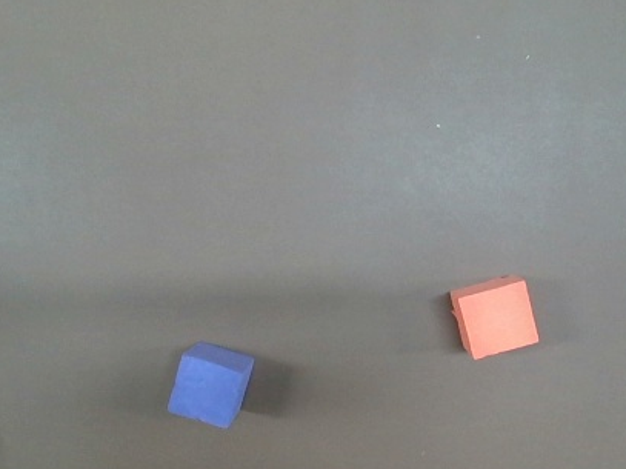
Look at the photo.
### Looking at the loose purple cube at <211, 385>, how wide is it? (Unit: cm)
Around 6.7 cm, I'd say.

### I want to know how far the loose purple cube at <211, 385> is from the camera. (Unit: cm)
Its depth is about 55.5 cm.

